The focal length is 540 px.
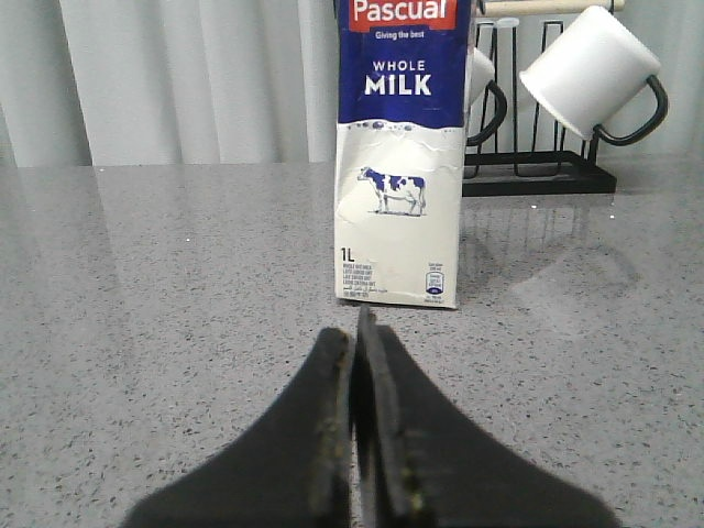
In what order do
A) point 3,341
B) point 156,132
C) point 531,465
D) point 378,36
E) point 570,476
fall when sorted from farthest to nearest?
point 156,132 > point 3,341 > point 378,36 > point 570,476 > point 531,465

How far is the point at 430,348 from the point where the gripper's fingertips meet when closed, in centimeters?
18.1

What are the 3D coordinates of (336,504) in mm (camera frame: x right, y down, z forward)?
(-2, 26, 54)

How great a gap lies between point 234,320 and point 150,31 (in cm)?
47.7

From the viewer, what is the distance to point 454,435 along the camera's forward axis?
71mm

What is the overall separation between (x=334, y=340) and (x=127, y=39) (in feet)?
2.189

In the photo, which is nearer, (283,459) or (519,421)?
(283,459)

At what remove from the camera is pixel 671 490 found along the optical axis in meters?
0.202

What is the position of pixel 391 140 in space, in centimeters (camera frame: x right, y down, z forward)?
(2.1, -5.6, 29.7)

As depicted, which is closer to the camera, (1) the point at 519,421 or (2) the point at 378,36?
(1) the point at 519,421

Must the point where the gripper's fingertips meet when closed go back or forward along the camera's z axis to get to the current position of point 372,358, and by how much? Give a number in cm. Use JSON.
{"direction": "back", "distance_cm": 1.9}

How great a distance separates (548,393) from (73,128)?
0.676 m

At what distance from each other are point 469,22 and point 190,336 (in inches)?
8.93

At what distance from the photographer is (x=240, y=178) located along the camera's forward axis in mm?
644

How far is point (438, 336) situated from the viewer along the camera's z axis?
0.992 ft

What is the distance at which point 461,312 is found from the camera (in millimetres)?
327

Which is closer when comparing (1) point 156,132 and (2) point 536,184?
(2) point 536,184

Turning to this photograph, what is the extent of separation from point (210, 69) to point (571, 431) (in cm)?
59.3

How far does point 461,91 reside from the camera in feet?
0.920

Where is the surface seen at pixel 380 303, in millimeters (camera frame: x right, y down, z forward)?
(17, 38, 340)

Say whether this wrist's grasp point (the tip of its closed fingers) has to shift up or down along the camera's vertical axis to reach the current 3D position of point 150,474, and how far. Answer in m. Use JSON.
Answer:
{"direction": "down", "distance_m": 0.059}

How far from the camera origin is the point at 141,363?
29.1 cm

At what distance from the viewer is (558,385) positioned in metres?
0.260

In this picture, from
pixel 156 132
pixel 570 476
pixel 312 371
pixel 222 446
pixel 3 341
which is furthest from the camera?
pixel 156 132

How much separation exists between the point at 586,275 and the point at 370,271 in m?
0.155

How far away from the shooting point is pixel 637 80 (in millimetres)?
468

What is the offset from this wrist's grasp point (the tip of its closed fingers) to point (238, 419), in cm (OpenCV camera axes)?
(-5.1, 4.7, 13.0)
